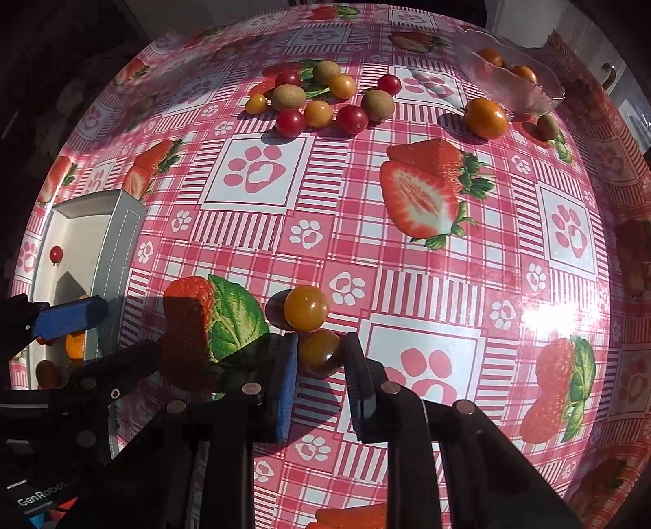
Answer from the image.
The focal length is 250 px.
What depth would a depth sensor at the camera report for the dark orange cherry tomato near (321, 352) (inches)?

4.4

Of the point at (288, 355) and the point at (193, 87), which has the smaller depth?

point at (288, 355)

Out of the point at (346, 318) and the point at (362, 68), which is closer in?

point at (346, 318)

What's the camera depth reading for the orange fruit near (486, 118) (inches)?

4.9

